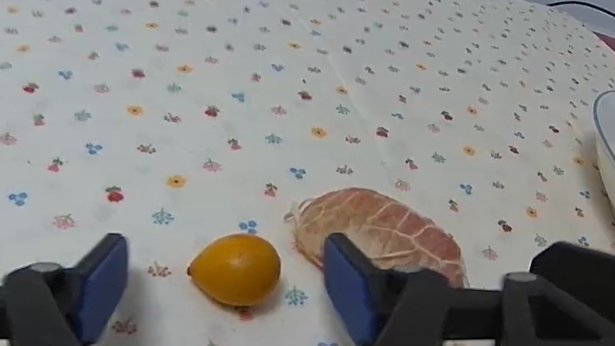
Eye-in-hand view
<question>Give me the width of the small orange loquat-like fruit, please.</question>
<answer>2.6 centimeters</answer>
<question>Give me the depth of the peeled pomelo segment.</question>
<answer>18.1 centimeters</answer>
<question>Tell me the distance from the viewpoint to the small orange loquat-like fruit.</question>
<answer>16.0 centimeters</answer>
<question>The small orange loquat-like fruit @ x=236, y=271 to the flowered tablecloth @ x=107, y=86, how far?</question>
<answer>13.0 centimeters</answer>
